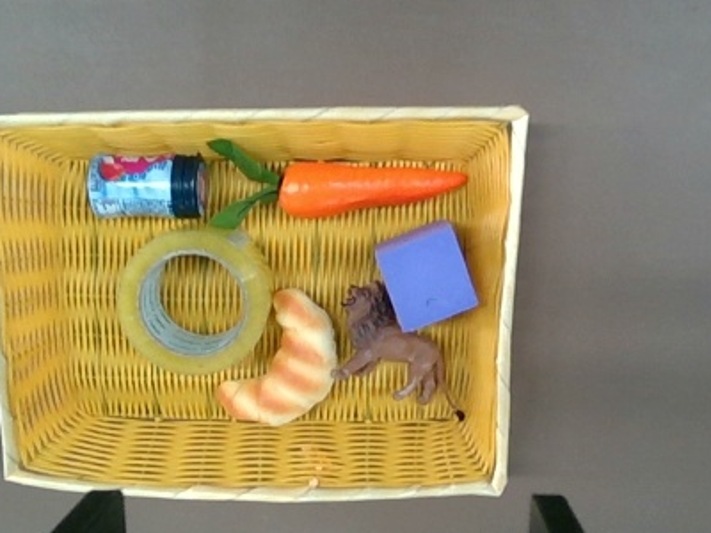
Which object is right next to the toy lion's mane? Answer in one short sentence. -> The purple block is right next to the lion's mane.
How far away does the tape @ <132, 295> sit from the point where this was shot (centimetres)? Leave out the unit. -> 51.3
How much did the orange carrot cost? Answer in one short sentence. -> I can't tell the carrot's price from the photo.
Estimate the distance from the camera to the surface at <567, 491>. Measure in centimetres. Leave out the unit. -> 58.1
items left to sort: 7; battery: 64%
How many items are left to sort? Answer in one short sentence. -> There are 7 items left to sort.
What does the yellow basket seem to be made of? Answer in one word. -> Wicker
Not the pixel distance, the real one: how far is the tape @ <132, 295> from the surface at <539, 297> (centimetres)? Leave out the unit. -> 31.6
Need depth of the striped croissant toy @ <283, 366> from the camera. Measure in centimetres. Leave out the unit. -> 53.8
